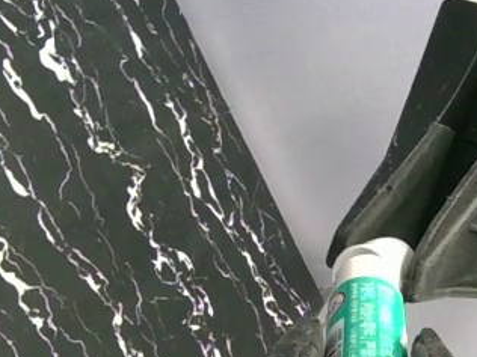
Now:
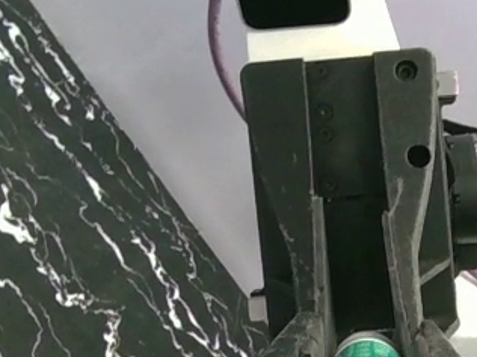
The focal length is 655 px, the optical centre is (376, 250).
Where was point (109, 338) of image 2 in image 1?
[135, 194]
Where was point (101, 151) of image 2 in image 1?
[148, 8]
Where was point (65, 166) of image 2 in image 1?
[112, 16]
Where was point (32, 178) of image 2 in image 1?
[79, 20]
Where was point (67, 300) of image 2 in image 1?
[97, 147]
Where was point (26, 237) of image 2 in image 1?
[67, 77]
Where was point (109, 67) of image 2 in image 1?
out of view
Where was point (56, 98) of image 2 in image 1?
out of view
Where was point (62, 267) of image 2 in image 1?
[97, 114]
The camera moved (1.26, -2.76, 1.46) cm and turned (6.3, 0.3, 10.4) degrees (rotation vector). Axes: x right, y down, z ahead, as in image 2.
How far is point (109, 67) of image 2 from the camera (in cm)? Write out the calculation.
Match in image 1: out of view, so can't triangulate
Estimated depth ≈ 77.4 cm
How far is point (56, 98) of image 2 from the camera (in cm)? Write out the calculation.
Match in image 1: out of view, so can't triangulate
Estimated depth ≈ 69.2 cm
